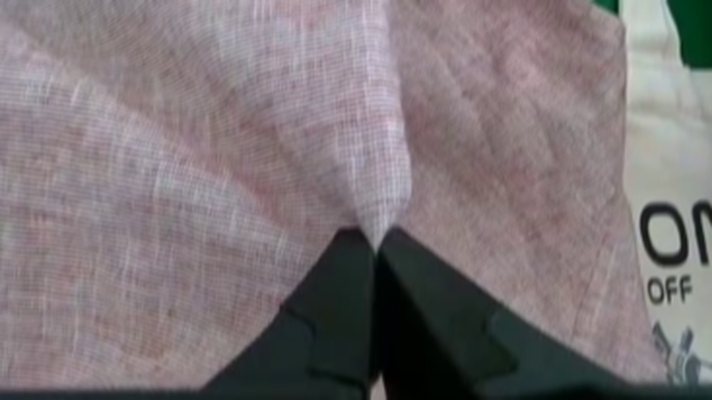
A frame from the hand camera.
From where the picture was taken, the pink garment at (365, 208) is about 11.2 centimeters away.
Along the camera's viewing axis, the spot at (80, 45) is 17.0 centimeters out.
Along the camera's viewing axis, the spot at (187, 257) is 15.7 centimeters out.
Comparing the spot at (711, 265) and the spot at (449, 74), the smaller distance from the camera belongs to the spot at (449, 74).
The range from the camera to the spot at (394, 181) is 11.2 centimeters.
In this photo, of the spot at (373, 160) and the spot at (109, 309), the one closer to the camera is the spot at (373, 160).
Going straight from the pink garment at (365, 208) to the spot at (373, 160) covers 0.9 centimeters.
